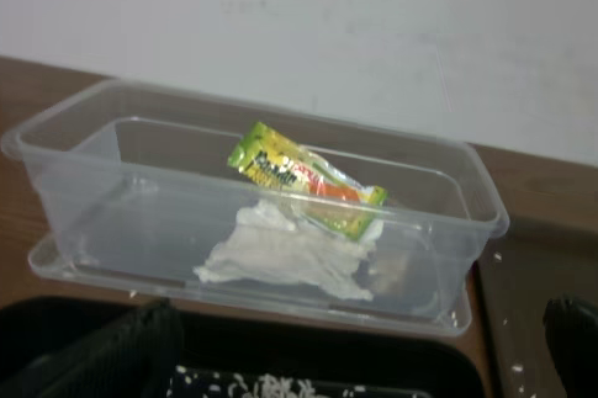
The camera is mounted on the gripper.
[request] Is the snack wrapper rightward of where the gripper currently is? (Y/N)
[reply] N
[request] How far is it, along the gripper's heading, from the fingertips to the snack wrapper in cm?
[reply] Close to 24.3 centimeters.
